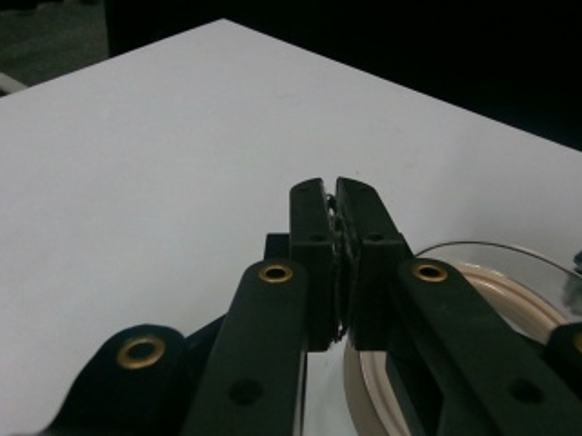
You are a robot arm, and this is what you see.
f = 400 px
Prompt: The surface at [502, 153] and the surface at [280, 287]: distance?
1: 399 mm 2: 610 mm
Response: 1

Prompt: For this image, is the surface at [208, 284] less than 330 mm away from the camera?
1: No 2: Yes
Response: 2

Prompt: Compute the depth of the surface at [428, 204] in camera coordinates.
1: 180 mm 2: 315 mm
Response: 2

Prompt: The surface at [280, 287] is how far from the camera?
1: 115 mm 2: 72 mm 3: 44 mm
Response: 2

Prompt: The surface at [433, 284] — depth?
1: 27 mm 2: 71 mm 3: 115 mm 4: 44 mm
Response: 2

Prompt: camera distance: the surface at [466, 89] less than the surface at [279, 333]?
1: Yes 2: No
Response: 2

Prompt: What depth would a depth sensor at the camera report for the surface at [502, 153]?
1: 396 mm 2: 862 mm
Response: 1

